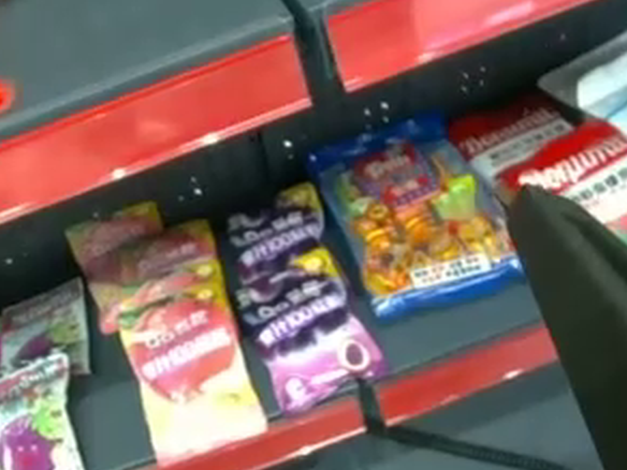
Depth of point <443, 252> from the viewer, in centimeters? 73.1 cm
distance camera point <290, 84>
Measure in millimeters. 374 mm
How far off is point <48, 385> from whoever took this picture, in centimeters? 68.3 cm
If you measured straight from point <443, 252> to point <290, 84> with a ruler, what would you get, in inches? 15.5 in
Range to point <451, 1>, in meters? 0.380 m
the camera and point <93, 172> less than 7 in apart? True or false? false
